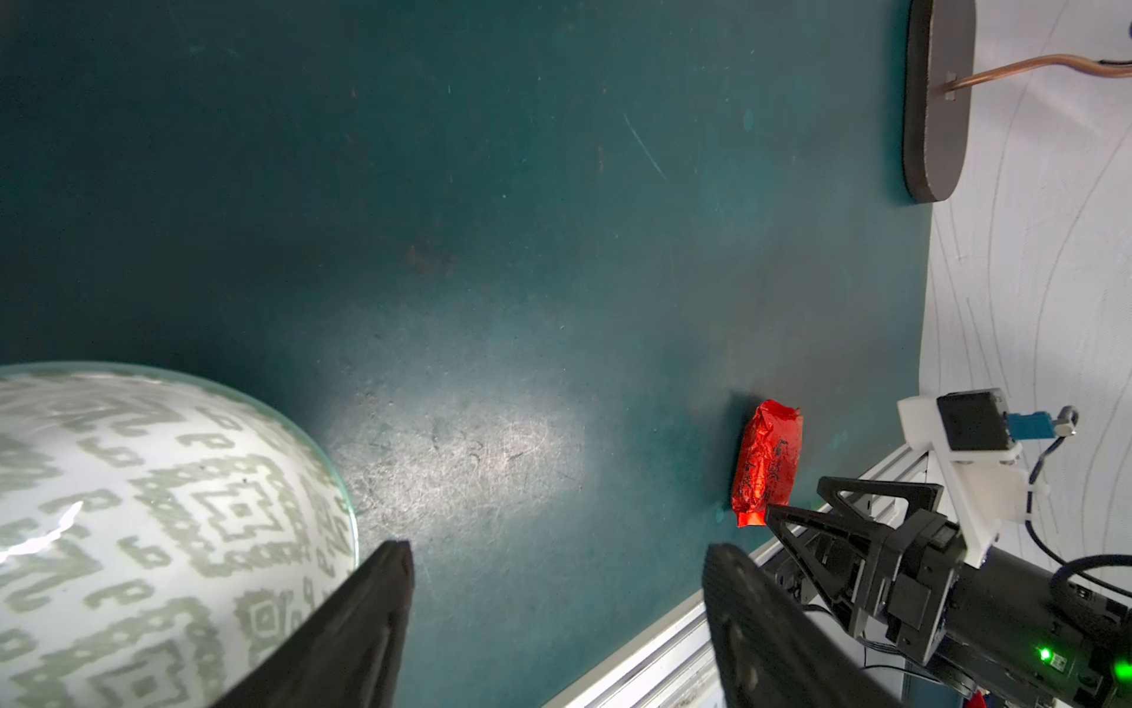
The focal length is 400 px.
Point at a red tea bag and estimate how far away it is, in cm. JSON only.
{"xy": [772, 436], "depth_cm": 29.7}
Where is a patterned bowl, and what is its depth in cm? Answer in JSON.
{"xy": [178, 529], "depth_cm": 13.4}
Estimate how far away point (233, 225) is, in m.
0.141
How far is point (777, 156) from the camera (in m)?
0.302
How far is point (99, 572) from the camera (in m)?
0.124
